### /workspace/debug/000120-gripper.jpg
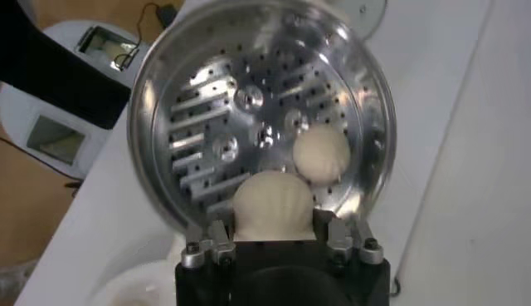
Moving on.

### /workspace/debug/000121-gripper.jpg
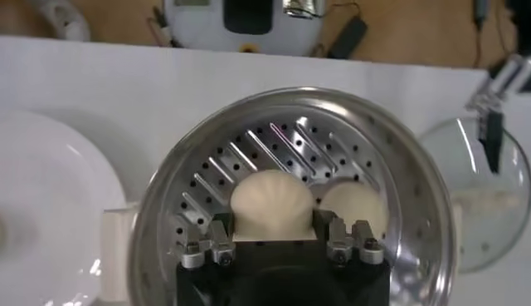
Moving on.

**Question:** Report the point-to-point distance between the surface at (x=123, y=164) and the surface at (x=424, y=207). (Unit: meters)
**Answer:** 0.416

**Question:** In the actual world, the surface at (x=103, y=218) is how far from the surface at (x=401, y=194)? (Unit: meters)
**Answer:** 0.310

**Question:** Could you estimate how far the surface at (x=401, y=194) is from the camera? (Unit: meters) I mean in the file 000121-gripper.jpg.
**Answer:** 0.315

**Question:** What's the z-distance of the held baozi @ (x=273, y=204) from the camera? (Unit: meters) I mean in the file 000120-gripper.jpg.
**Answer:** 0.227

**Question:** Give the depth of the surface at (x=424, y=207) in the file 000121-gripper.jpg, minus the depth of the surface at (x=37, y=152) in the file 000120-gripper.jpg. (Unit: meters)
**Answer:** -0.668

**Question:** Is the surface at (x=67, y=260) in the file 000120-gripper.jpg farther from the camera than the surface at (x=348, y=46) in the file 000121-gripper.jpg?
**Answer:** No.

